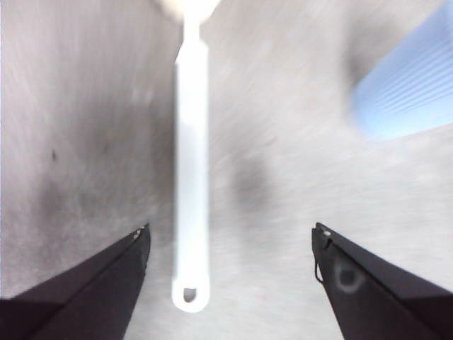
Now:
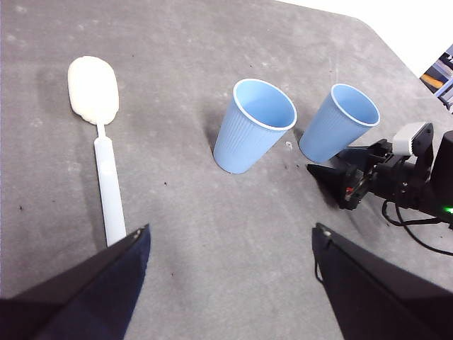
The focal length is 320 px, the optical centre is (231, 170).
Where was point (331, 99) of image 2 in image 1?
out of view
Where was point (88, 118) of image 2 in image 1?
[171, 10]
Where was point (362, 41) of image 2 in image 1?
out of view
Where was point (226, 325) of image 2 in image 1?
out of view
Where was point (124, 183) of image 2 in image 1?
[212, 134]
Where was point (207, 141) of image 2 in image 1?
[347, 74]
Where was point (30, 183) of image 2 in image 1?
[72, 114]
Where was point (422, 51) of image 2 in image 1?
out of view
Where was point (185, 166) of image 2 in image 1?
[306, 115]
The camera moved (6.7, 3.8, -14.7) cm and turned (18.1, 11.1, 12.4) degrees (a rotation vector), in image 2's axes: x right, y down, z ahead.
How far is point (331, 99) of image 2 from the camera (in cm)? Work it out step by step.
In image 1: out of view, so can't triangulate
Estimated depth ≈ 44.2 cm
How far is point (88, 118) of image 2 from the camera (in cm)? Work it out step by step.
In image 1: (171, 10)
Lens distortion: small
Corrected for the turn = (171, 10) rotated by (-18.1, -11.1, -12.4) degrees = (90, 138)
Shift in y = 138 − 118 = 20 px
Pixels from centre = 138 − 170 = -32 px
Depth = (focal length × move down − pixels from centre × move ahead) / shift = (320 × 3.8 − (-32) × (-14.7)) / 20 = (1216 − 470.4) / 20 = 745.6 / 20 = 37.3 cm
